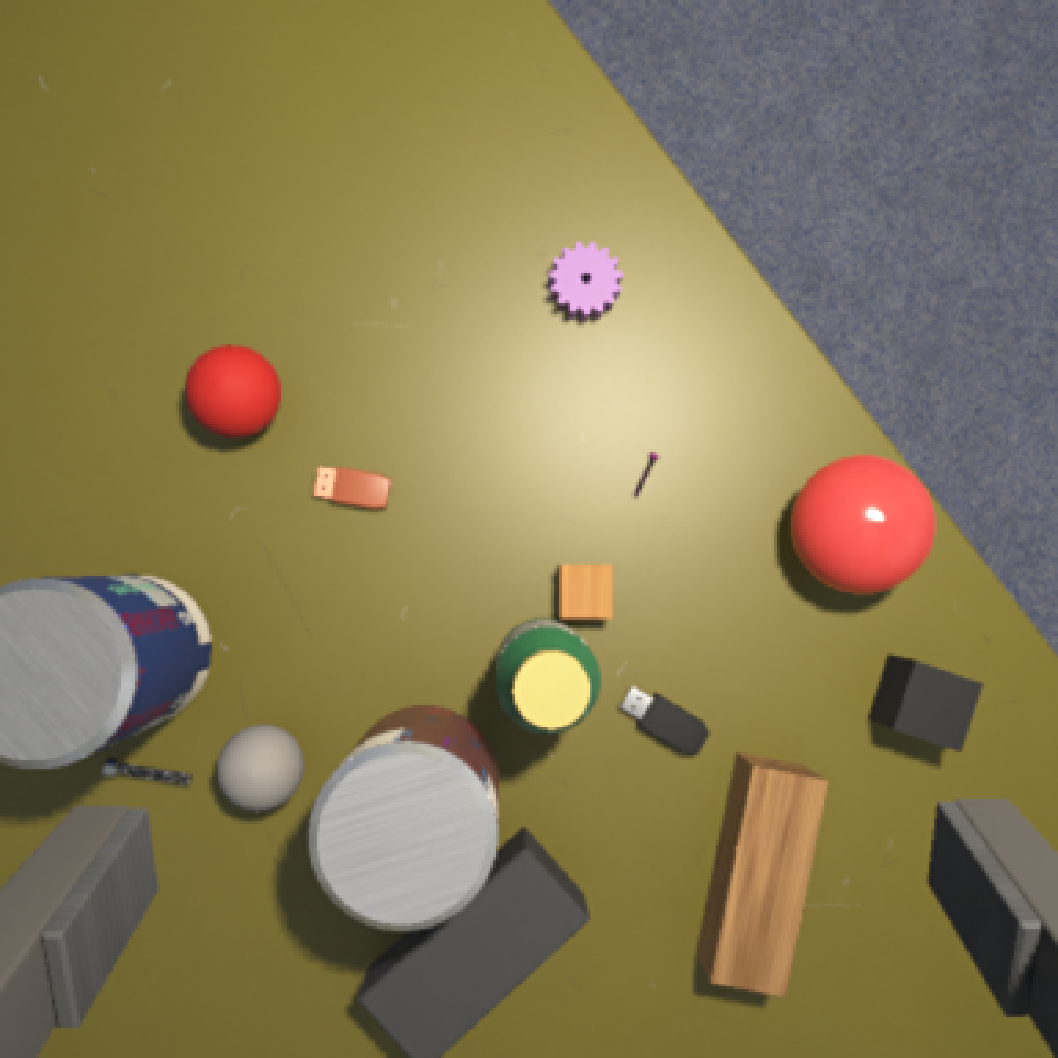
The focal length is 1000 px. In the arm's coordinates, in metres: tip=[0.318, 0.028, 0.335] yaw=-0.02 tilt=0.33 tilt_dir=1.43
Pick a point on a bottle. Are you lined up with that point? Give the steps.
Bottle: pixel (546, 676)
Where the gripper would land: (515, 646)
Offset right in the picture ≈ 0.012 m
Offset up in the picture ≈ -0.010 m
Picture right, in the arm's axes = (cos(yaw), sin(yaw)) = (cos(-0.02), sin(-0.02)) = (1.000, -0.020)
Picture up, in the arm's axes = (-sin(yaw), cos(yaw)) = (0.020, 1.000)
Move = offset right * picture right + offset up * picture up = 0.012 * (1.000, -0.020) + (-0.010) * (0.020, 1.000) = (0.012, -0.010) m
Target = tip + move = (0.318, 0.028) + (0.012, -0.010) = (0.330, 0.018) m
Length of the move = sqrt(0.012^2 + (-0.010)^2) = 0.016 m
Lined up (within 0.02 m)? 0.016 < 0.02, so yes
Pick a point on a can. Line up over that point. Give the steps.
Can: pixel (409, 819)
Where the gripper would land: (515, 646)
Offset right in the picture ≈ -0.042 m
Offset up in the picture ≈ -0.065 m
Picture right, in the arm's axes = (cos(yaw), sin(yaw)) = (cos(-0.02), sin(-0.02)) = (1.000, -0.020)
Picture up, in the arm's axes = (-sin(yaw), cos(yaw)) = (0.020, 1.000)
Move = offset right * picture right + offset up * picture up = -0.042 * (1.000, -0.020) + (-0.065) * (0.020, 1.000) = (-0.043, -0.064) m
Target = tip + move = (0.318, 0.028) + (-0.043, -0.064) = (0.275, -0.036) m
Length of the move = sqrt((-0.043)^2 + (-0.064)^2) = 0.077 m
Lined up to begin with (within 0.02 m)? 0.077 >= 0.02, so no
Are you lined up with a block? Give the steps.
Block: pixel (585, 590)
Where the gripper would land: (515, 646)
Offset right in the picture ≈ 0.036 m
Offset up in the picture ≈ 0.022 m
Picture right, in the arm's axes = (cos(yaw), sin(yaw)) = (cos(-0.02), sin(-0.02)) = (1.000, -0.020)
Picture up, in the arm's axes = (-sin(yaw), cos(yaw)) = (0.020, 1.000)
Move = offset right * picture right + offset up * picture up = 0.036 * (1.000, -0.020) + 0.022 * (0.020, 1.000) = (0.036, 0.021) m
Target = tip + move = (0.318, 0.028) + (0.036, 0.021) = (0.354, 0.049) m
Length of the move = sqrt(0.036^2 + 0.021^2) = 0.042 m
Lined up (within 0.02 m)? 0.042 >= 0.02, so no
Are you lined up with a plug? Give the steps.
Plug: pixel (668, 720)
Where the gripper would land: (515, 646)
Offset right in the picture ≈ 0.077 m
Offset up in the picture ≈ -0.043 m
Picture right, in the arm's axes = (cos(yaw), sin(yaw)) = (cos(-0.02), sin(-0.02)) = (1.000, -0.020)
Picture up, in the arm's axes = (-sin(yaw), cos(yaw)) = (0.020, 1.000)
Move = offset right * picture right + offset up * picture up = 0.077 * (1.000, -0.020) + (-0.043) * (0.020, 1.000) = (0.076, -0.045) m
Target = tip + move = (0.318, 0.028) + (0.076, -0.045) = (0.394, -0.017) m
Length of the move = sqrt(0.076^2 + (-0.045)^2) = 0.088 m
Lined up (within 0.02 m)? 0.088 >= 0.02, so no
